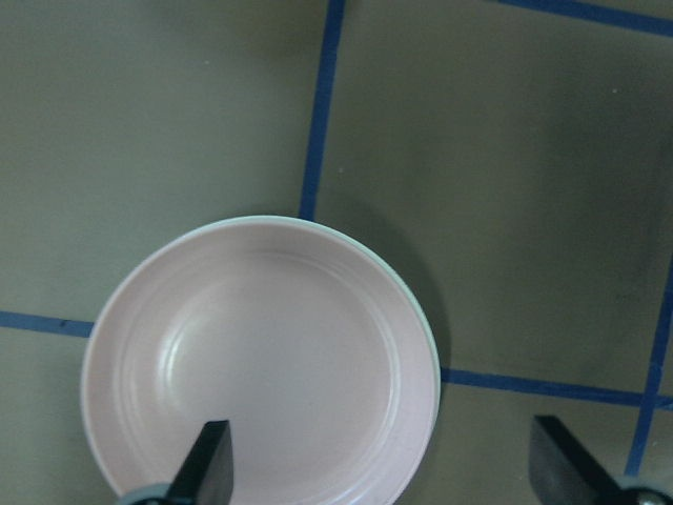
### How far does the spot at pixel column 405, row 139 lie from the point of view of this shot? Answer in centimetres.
It's roughly 30.3 centimetres from the lens.

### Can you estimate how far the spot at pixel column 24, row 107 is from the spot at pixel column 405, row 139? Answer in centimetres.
The distance is about 22.9 centimetres.

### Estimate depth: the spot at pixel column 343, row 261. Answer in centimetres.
The spot at pixel column 343, row 261 sits about 28.8 centimetres away.

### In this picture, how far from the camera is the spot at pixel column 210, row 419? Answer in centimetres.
The depth is 31.1 centimetres.

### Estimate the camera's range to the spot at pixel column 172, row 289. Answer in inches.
Roughly 11.5 inches.

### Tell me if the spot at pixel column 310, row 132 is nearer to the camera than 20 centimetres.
no

